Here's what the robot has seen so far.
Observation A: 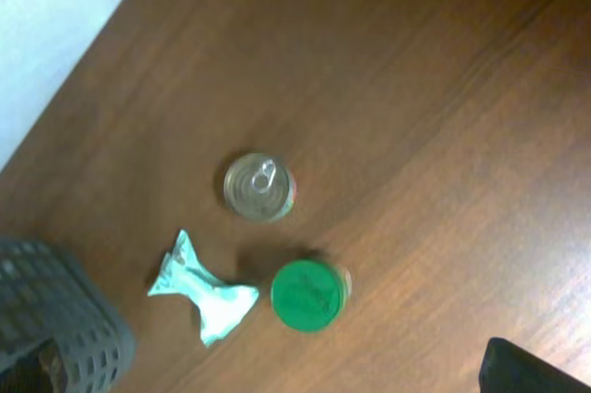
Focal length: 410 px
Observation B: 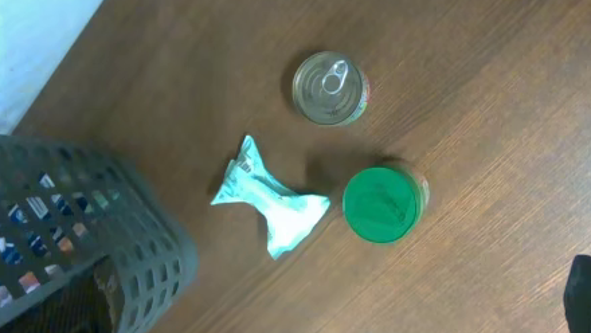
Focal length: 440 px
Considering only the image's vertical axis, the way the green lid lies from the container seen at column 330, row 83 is down.
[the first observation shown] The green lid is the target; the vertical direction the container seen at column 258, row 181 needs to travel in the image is down.
